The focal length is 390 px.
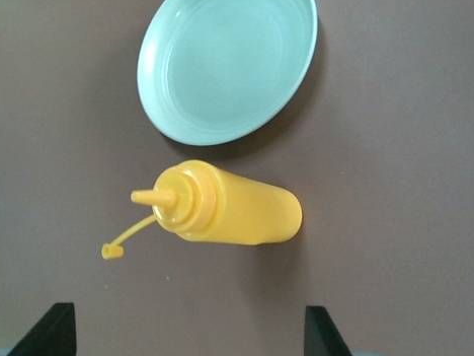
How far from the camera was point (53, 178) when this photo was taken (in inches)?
19.45

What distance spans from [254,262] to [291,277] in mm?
35

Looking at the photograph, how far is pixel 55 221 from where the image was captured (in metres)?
0.478

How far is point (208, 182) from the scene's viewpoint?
0.205 m

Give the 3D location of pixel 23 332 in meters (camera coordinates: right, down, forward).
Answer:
(-0.260, 0.188, 0.466)

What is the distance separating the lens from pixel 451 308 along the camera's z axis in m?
0.279

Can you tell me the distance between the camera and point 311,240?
1.085ft

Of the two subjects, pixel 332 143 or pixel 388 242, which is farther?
pixel 332 143

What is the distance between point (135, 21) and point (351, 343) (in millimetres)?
424

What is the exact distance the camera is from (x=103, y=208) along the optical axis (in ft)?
1.458

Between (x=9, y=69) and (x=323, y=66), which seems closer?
(x=323, y=66)

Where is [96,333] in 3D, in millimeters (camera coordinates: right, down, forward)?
(-150, 166, 415)

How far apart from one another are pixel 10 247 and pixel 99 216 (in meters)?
0.164

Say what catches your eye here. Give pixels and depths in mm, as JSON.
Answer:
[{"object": "nozzle", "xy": [148, 197], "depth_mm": 218}]

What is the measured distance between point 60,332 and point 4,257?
45.3 cm

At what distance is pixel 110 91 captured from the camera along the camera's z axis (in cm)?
47.7

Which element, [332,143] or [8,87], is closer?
[332,143]

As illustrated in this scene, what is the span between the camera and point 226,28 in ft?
1.328
